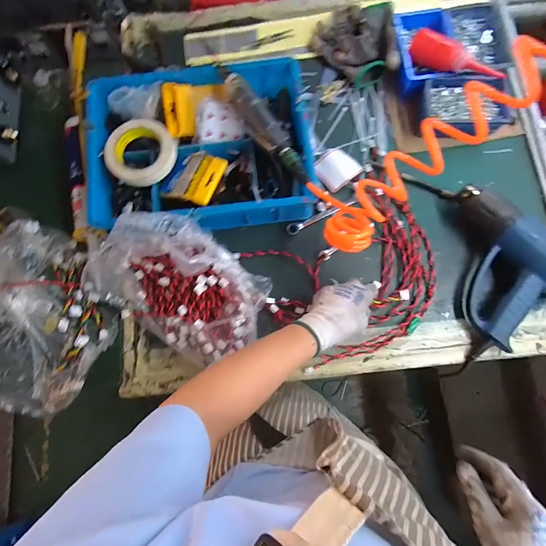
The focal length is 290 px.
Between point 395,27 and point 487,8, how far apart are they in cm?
18.9

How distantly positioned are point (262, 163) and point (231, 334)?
0.303 metres

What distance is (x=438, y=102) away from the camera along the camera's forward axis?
21.28 inches

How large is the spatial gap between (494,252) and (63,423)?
1633 mm

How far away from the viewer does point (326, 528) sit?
17.6cm

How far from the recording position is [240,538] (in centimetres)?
17.3

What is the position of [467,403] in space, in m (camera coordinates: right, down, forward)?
(0.710, 0.474, 1.066)

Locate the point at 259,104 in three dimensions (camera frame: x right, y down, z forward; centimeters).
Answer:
(-2.2, -28.3, 49.0)

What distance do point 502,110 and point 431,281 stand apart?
13.34 inches

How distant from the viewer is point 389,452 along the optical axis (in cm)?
114.5

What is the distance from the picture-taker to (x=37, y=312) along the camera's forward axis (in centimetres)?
49.1

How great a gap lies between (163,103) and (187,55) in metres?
0.196

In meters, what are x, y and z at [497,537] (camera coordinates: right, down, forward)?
(0.224, 0.263, 0.291)

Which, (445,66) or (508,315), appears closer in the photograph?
(508,315)

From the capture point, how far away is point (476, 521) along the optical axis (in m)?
0.313

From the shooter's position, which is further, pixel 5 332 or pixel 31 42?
pixel 31 42

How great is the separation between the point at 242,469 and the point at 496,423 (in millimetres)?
1170

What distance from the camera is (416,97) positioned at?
564 millimetres

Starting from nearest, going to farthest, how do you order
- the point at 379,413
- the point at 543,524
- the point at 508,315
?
1. the point at 543,524
2. the point at 508,315
3. the point at 379,413

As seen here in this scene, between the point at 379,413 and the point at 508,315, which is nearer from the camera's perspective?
the point at 508,315

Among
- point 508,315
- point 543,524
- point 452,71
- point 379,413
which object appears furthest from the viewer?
point 379,413

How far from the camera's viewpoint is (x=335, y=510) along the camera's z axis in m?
0.188

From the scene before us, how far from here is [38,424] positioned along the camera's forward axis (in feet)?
4.051
